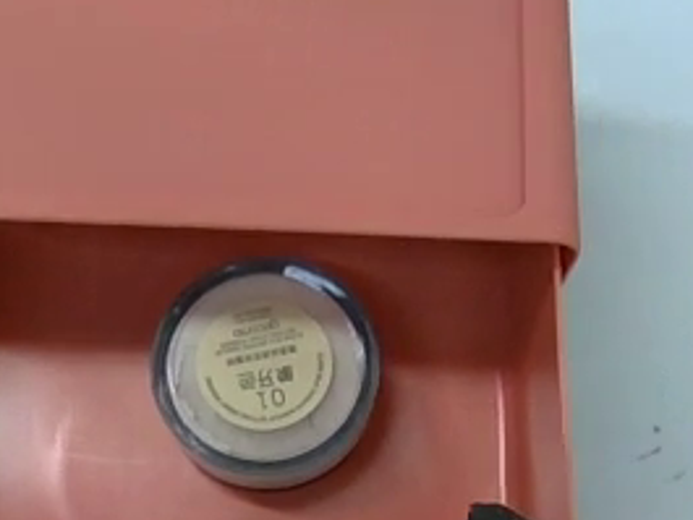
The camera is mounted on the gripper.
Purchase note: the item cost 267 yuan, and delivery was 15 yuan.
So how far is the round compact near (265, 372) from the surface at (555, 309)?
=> 77 millimetres
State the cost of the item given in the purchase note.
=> 267 yuan
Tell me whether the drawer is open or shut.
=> The drawer is open.
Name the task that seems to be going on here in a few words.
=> Putting away or retrieving a cosmetic container
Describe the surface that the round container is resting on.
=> It is resting on a smooth, reddish-pink surface.
